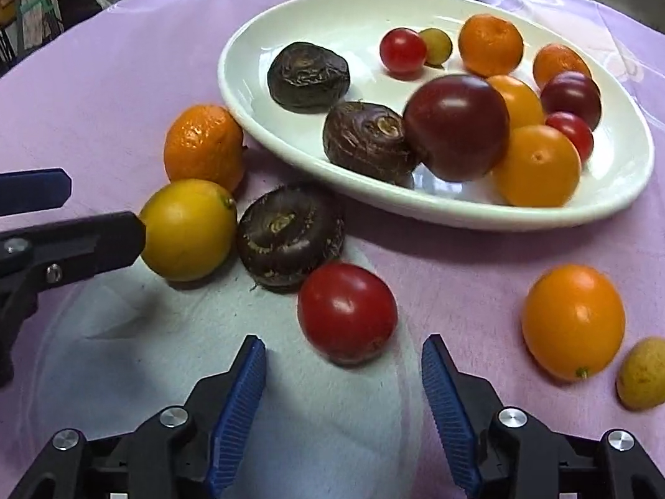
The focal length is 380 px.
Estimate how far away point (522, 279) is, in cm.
14.2
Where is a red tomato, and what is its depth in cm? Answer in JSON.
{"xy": [348, 310], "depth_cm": 11.0}
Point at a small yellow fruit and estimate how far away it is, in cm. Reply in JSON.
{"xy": [188, 218], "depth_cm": 12.3}
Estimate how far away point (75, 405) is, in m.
0.11
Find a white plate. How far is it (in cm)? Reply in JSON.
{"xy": [344, 21], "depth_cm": 25.6}
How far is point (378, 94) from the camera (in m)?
0.21
